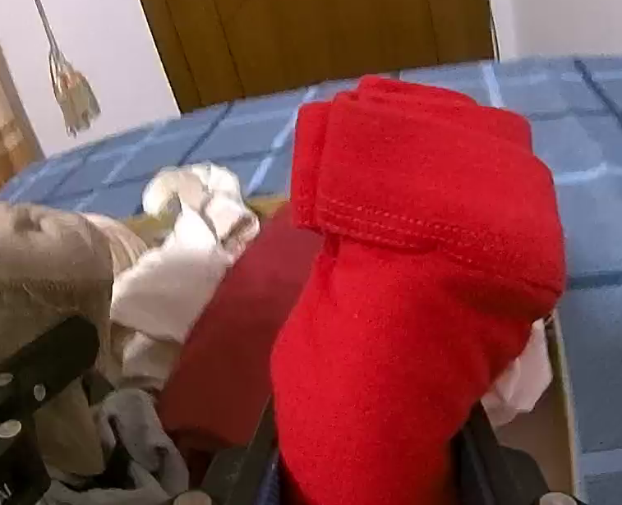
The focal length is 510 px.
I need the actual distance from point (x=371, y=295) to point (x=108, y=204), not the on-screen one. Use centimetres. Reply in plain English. They're about 44.1cm apart.
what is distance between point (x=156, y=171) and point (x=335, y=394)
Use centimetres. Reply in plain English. About 45.5cm, straight-line.
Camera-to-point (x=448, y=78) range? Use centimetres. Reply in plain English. Its depth is about 50.6cm.
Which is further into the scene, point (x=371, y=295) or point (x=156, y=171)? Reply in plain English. Point (x=156, y=171) is further.
